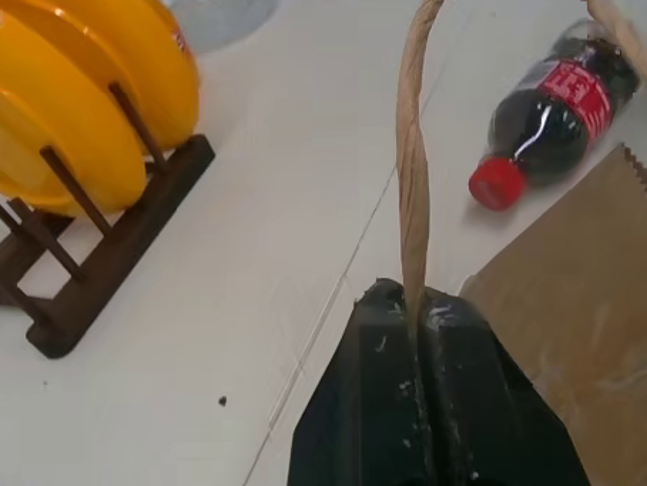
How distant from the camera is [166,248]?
411 millimetres

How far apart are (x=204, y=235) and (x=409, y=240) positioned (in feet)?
1.10

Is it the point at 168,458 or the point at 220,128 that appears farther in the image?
the point at 220,128

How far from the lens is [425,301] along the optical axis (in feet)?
0.27

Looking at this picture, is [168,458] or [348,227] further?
[348,227]

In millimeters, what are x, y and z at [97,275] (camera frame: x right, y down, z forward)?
(-146, 22, 372)

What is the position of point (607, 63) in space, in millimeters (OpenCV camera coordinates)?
(172, -109, 330)

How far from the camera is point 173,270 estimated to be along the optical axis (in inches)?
15.51

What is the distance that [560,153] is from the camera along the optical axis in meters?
0.31

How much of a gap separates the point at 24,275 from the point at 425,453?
0.43 meters

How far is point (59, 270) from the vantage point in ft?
1.36

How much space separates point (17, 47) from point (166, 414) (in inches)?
8.15

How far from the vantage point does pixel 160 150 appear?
0.43 m

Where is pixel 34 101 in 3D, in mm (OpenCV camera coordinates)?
(-155, -76, 312)

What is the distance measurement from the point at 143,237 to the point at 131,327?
0.06m

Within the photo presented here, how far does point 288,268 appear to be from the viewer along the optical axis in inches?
14.27

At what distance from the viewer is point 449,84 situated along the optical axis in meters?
0.44

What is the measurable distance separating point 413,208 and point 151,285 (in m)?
0.33

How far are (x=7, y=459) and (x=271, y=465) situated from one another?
166 mm

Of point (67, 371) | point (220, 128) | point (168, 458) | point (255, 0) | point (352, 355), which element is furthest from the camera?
point (255, 0)

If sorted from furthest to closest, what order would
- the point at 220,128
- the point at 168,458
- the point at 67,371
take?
1. the point at 220,128
2. the point at 67,371
3. the point at 168,458

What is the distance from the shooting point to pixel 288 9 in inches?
26.06
